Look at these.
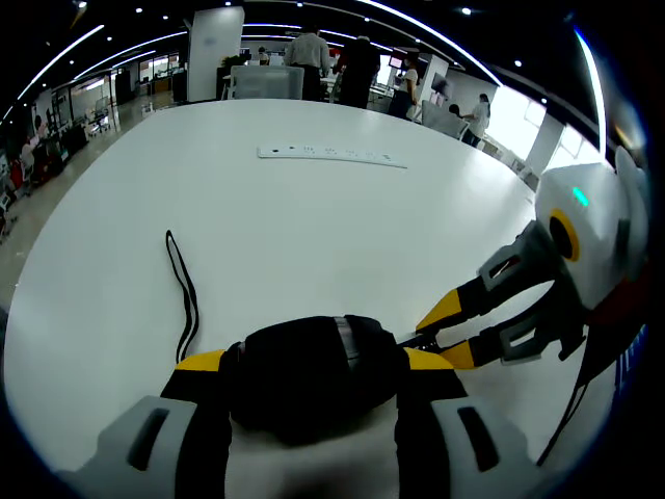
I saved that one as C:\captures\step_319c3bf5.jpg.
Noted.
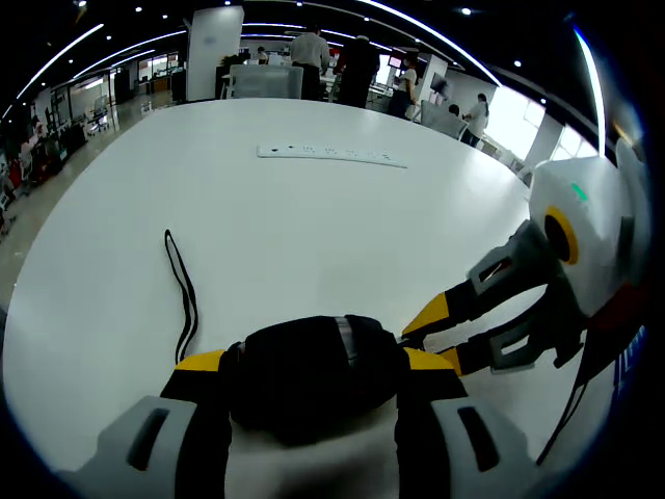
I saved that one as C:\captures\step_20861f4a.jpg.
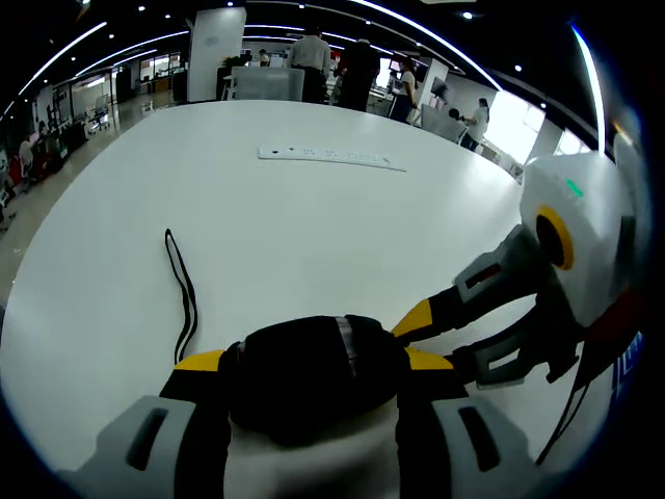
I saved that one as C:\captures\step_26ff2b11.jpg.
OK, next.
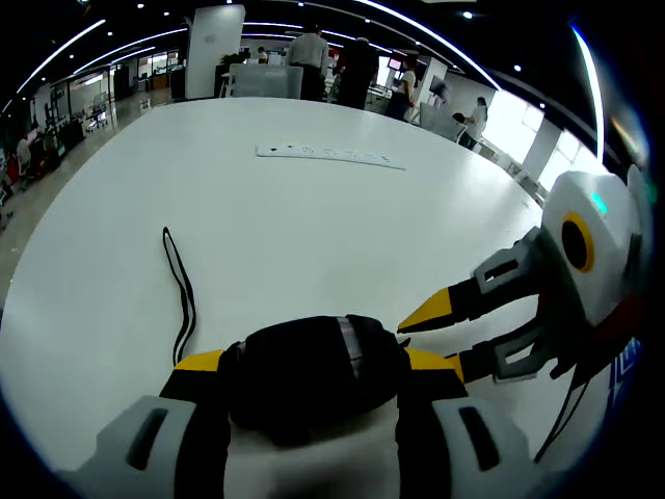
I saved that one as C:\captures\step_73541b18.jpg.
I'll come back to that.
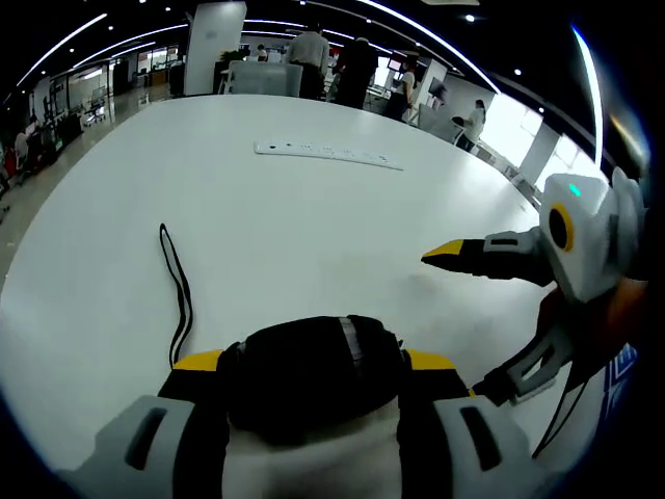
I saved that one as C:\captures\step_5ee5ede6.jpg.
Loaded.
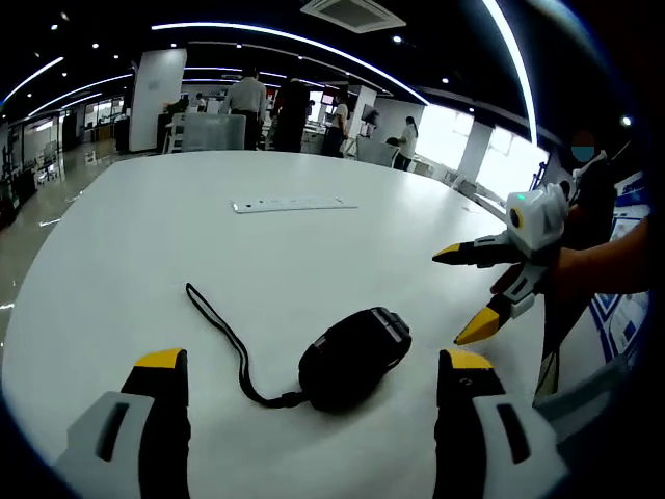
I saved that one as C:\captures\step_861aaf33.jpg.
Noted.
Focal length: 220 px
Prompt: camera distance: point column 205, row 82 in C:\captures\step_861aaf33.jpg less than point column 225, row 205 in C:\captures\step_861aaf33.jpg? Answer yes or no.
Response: No.

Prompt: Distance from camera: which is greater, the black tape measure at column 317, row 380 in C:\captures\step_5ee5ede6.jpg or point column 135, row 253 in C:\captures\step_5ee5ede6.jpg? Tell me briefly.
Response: Point column 135, row 253 in C:\captures\step_5ee5ede6.jpg is further away.

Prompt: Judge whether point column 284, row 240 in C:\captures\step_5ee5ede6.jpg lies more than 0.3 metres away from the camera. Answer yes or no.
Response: No.

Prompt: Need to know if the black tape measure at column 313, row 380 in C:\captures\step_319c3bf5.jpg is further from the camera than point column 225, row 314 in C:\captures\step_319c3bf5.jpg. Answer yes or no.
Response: No.

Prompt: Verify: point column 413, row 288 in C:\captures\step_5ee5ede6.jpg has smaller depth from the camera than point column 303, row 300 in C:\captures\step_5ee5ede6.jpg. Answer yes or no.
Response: No.

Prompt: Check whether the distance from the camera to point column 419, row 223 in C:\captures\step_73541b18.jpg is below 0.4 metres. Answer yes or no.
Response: Yes.

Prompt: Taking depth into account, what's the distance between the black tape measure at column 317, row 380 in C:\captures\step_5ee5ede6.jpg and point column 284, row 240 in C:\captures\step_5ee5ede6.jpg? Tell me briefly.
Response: My estimate is 0.156 metres.

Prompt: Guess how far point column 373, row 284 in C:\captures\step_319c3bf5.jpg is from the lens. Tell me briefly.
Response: It's 0.199 metres away.

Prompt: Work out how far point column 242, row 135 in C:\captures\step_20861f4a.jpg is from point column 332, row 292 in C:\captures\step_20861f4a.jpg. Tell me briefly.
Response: Straight line: 0.383 metres.

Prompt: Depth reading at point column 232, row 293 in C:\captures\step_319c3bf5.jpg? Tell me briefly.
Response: I'd say 0.167 metres.

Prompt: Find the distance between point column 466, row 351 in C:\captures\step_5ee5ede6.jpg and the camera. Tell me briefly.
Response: Its depth is about 0.171 metres.

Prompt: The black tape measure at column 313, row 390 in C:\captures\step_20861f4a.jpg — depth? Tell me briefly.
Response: Close to 0.080 metres.

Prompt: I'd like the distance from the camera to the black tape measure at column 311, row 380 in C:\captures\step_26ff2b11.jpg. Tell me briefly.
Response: Estimated at 0.088 metres.

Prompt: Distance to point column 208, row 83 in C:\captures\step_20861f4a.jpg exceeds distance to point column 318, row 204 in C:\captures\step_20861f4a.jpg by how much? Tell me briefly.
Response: Point column 208, row 83 in C:\captures\step_20861f4a.jpg is 2.921 metres farther back.

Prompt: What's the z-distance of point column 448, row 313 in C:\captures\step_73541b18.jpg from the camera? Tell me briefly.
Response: Roughly 0.139 metres.

